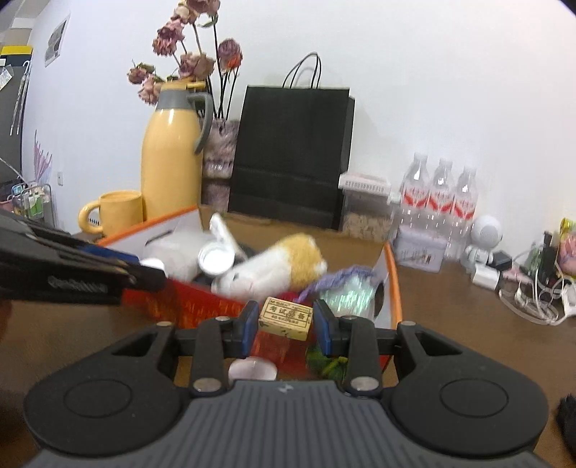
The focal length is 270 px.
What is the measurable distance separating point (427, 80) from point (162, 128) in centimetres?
60.7

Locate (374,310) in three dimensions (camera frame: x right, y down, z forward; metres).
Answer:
(0.099, 0.079, 0.285)

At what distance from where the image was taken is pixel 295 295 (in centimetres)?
28.2

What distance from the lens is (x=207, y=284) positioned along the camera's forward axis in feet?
1.00

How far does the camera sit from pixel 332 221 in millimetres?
557

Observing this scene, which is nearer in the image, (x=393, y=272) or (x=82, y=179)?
(x=393, y=272)

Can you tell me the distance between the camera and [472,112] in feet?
1.55

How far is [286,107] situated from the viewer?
536 millimetres

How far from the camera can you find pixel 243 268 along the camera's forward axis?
0.28 m

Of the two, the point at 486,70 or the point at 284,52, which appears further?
the point at 284,52

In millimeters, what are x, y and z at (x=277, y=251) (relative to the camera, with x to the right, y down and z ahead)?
(-10, 12, 288)

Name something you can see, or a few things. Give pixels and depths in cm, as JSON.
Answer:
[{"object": "small tan eraser block", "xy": [285, 318], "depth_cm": 14.0}, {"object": "plush toy", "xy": [274, 270], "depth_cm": 27.5}, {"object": "shiny bag", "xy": [347, 295], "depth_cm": 27.4}, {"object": "round lid", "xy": [252, 369], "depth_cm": 20.8}]

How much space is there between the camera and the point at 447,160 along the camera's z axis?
510 millimetres

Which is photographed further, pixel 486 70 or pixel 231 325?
pixel 486 70

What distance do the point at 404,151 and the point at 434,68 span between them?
0.24m

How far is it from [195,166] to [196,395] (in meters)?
0.54

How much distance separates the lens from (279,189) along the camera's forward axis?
1.924 ft

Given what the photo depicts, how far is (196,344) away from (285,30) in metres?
0.78
